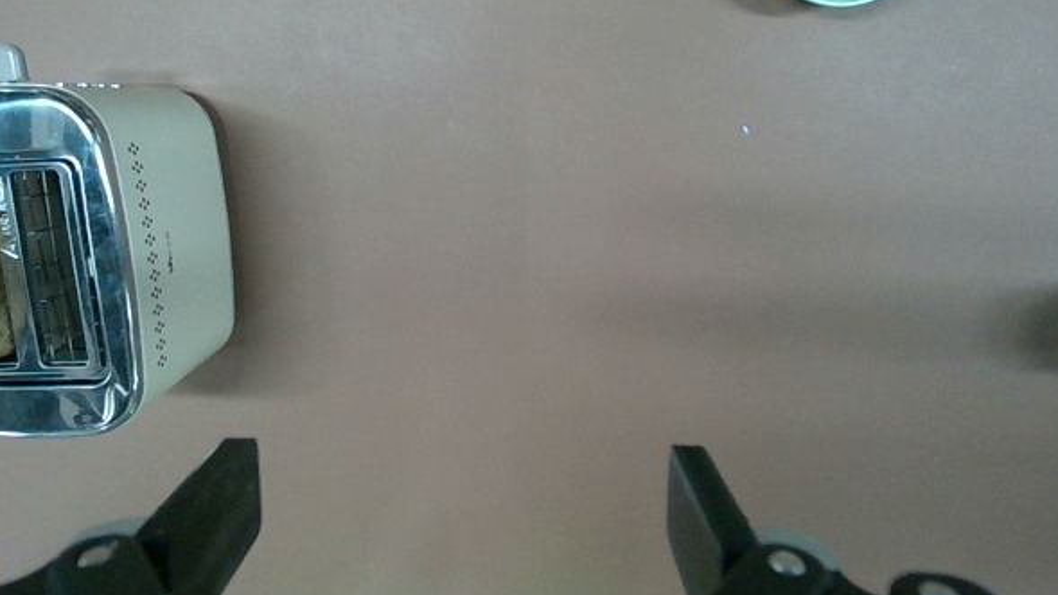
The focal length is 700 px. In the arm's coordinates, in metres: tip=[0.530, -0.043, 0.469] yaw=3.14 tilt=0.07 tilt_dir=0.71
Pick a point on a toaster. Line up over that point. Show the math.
Toaster: pixel (97, 177)
Going straight down, the gripper lands at: (523, 220)
Offset right in the image ≈ -0.277 m
Offset up in the image ≈ 0.057 m
Image right, in the arm's axes = (cos(yaw), sin(yaw)) = (cos(3.14), sin(3.14)) = (-1.000, 0.002)
Image up, in the arm's axes = (-sin(yaw), cos(yaw)) = (-0.002, -1.000)
Move = offset right * image right + offset up * image up = -0.277 * (-1.000, 0.002) + 0.057 * (-0.002, -1.000) = (0.277, -0.058) m
Goal = tip + move = (0.530, -0.043) + (0.277, -0.058) = (0.807, -0.101) m
Length of the move = sqrt(0.277^2 + (-0.058)^2) = 0.283 m
Lined up before moving (within 0.02 m)? 0.283 >= 0.02, so no
